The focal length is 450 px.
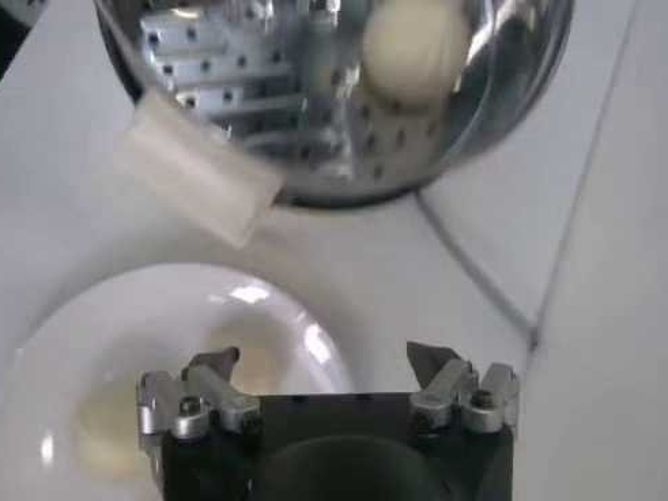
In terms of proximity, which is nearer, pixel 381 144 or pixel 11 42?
pixel 381 144

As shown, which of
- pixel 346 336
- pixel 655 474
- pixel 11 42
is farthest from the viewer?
pixel 11 42

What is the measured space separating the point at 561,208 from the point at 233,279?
0.381m

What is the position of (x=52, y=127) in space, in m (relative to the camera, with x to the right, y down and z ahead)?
(-0.261, -0.114, 0.401)

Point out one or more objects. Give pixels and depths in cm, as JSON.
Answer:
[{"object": "white side handle", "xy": [199, 170], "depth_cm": 23.6}]

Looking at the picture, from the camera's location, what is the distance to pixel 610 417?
0.508m

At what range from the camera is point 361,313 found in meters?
0.452

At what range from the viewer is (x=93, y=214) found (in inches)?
15.76

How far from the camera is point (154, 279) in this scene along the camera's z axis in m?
0.385

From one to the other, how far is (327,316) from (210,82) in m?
0.242

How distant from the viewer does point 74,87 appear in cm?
41.0

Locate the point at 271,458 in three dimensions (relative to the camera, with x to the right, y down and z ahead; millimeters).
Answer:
(-18, 60, 128)

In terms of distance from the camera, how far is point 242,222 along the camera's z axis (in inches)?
9.60

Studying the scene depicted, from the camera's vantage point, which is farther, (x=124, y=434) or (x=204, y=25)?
(x=124, y=434)

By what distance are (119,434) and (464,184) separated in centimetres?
42.2

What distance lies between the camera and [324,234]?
0.453 meters

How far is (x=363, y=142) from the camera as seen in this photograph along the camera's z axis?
32.0cm

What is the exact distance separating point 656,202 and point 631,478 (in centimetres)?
32.1
